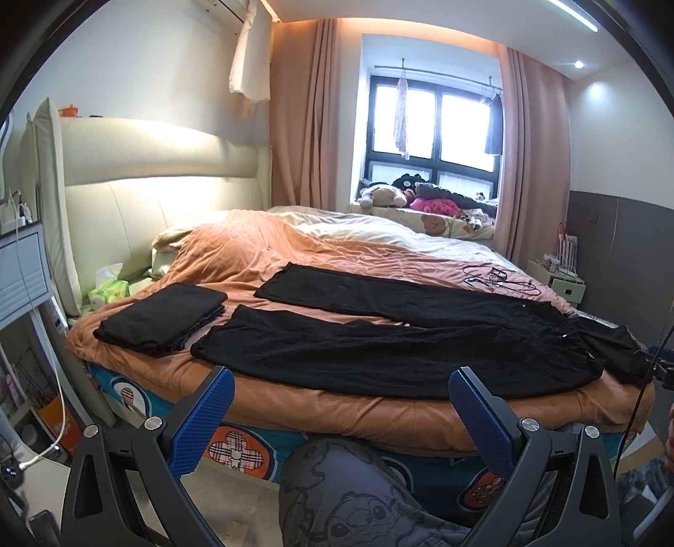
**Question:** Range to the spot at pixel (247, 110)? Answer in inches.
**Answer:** 53.0 inches, roughly.

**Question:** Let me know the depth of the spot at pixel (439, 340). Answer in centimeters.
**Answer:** I'd estimate 51.0 centimeters.

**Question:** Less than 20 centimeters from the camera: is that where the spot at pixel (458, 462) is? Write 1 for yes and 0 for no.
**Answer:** 0

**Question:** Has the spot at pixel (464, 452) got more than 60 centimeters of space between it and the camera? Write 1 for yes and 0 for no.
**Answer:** 0

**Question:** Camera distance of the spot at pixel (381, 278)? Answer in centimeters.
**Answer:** Roughly 87.0 centimeters from the viewpoint.

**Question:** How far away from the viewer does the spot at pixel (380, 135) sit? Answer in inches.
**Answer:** About 95.2 inches.

